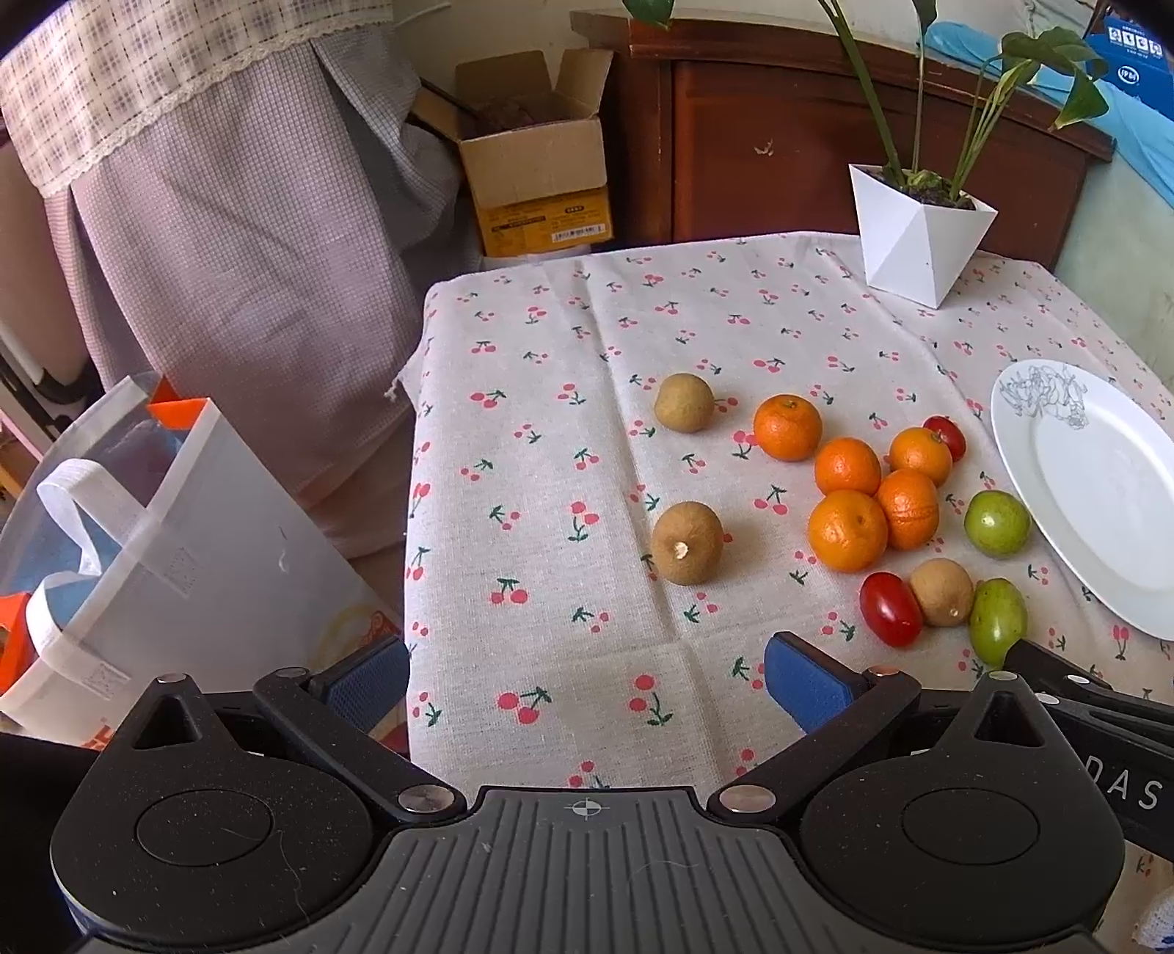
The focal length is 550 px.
<question>Nearer to camera: the white faceted planter, or the brown fruit located at (687,534)?
a. the brown fruit
b. the white faceted planter</question>
<answer>a</answer>
<question>Work out how far the small green fruit located at (996,518) is from the camera's viewpoint.
a. 13 centimeters
b. 6 centimeters
c. 9 centimeters
d. 19 centimeters</question>
<answer>d</answer>
<question>teleop here, will the brown fruit located at (687,534) fit between the pads at 1 centimeter open?
a. No
b. Yes</question>
<answer>a</answer>
